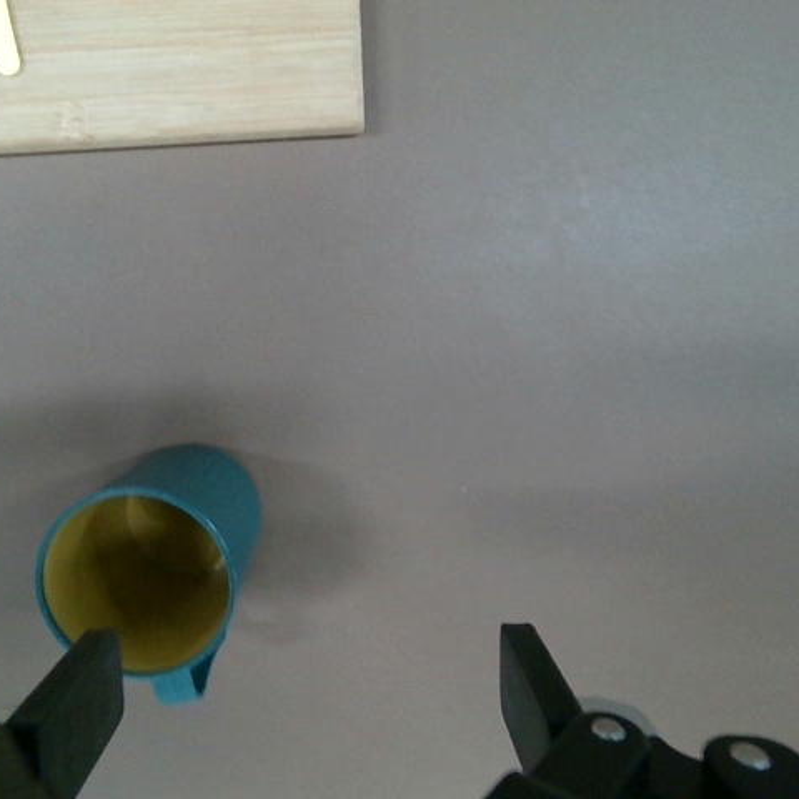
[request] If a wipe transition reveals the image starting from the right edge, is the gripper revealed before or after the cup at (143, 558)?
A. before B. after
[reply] A
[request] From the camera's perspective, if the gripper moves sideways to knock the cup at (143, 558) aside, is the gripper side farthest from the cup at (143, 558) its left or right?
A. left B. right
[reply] B
